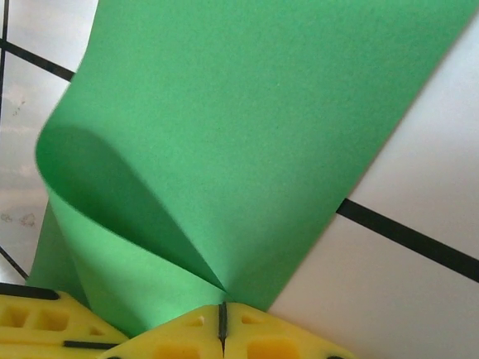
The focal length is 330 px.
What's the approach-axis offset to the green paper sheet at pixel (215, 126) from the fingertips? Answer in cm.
2.0 centimetres.
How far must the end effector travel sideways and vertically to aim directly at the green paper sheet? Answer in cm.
0.2 centimetres left / 5.1 centimetres up.
